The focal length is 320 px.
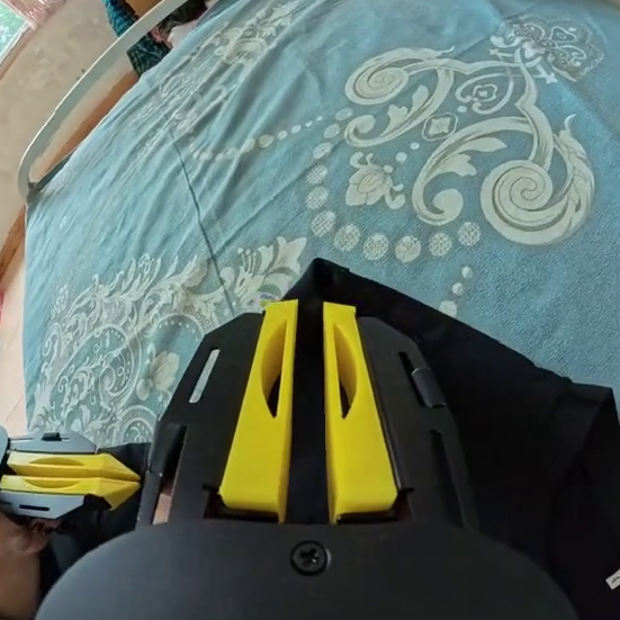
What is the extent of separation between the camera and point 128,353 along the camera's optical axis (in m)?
0.27

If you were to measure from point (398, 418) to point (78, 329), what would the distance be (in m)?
0.40

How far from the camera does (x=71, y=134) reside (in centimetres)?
200.2

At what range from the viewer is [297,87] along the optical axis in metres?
0.27

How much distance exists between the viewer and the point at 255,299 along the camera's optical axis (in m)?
0.23

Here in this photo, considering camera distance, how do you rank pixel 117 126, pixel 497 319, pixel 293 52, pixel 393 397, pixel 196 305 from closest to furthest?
1. pixel 393 397
2. pixel 497 319
3. pixel 196 305
4. pixel 293 52
5. pixel 117 126

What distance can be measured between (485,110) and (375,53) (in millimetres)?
136

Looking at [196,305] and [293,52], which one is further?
[293,52]

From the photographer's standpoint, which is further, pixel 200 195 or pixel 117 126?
pixel 117 126

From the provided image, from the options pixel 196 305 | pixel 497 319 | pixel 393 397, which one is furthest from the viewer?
pixel 196 305

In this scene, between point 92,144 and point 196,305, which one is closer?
point 196,305

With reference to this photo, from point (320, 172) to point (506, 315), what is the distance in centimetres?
16.7

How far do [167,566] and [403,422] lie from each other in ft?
0.20

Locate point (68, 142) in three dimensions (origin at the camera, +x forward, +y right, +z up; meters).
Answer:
(2.034, -2.093, 1.459)

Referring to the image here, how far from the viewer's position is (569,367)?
131 mm

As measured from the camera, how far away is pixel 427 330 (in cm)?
16.4

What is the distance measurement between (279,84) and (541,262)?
300 mm

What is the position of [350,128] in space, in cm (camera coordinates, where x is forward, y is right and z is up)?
(23.1, 3.3, 14.7)

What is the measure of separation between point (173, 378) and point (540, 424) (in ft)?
0.83

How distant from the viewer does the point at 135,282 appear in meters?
0.29

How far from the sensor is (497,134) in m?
0.18

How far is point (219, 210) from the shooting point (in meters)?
0.27

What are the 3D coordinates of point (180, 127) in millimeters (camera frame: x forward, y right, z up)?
(344, -164, 231)
